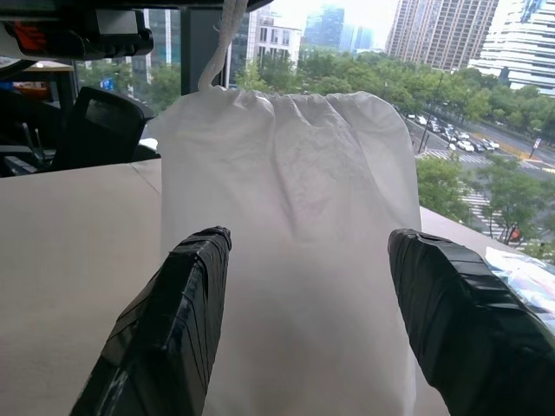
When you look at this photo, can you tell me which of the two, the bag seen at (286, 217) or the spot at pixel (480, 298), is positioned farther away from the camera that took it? The bag seen at (286, 217) is further away.
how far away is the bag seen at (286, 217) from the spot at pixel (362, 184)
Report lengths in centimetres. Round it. Close to 4 centimetres.
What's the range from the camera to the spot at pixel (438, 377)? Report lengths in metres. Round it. It's 0.07 metres away.
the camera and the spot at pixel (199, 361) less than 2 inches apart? nope
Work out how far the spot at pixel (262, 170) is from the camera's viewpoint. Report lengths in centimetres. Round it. Depth: 16 centimetres.
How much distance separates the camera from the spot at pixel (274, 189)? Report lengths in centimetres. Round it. Looks like 16 centimetres.
